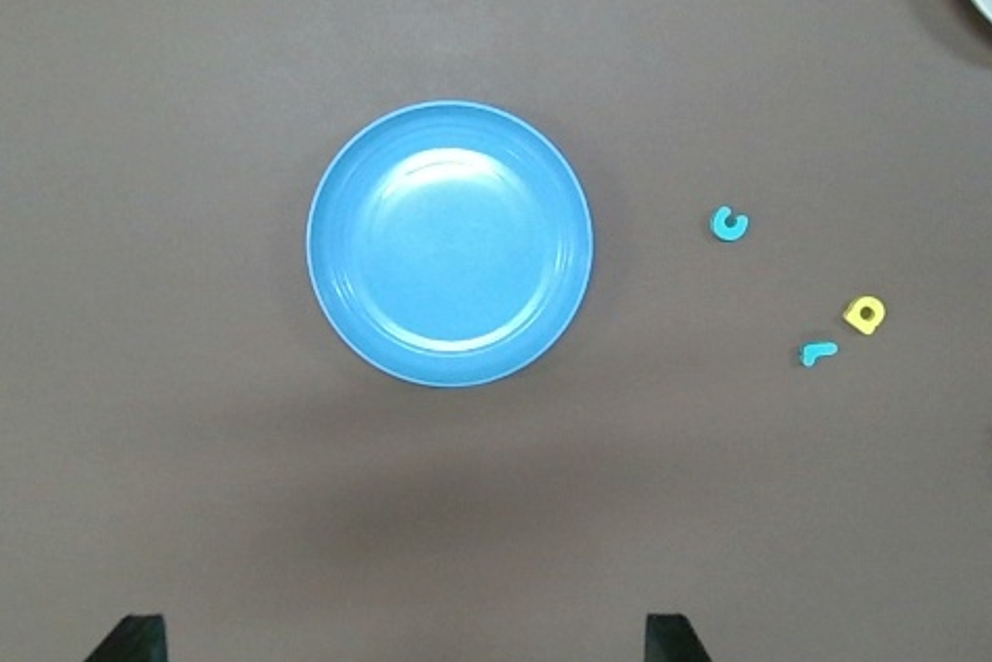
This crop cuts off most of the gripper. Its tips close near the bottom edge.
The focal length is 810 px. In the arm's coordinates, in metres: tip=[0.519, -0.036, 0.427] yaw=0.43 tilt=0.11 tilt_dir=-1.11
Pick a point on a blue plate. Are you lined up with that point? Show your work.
Blue plate: pixel (450, 228)
Going straight down, the gripper lands at: (443, 298)
Error right in the picture ≈ 0.006 m
Error up in the picture ≈ 0.050 m
Picture right, in the arm's axes = (cos(yaw), sin(yaw)) = (cos(0.43), sin(0.43)) = (0.909, 0.417)
Picture up, in the arm's axes = (-sin(yaw), cos(yaw)) = (-0.417, 0.909)
Move = error right × picture right + error up × picture up = 0.006 × (0.909, 0.417) + 0.050 × (-0.417, 0.909) = (-0.015, 0.048) m
New position = tip + move = (0.519, -0.036) + (-0.015, 0.048) = (0.504, 0.012) m
Distance to move = √((-0.015)² + 0.048²) = 0.050 m
Lined up (within 0.02 m)? 0.050 ≥ 0.02, so no
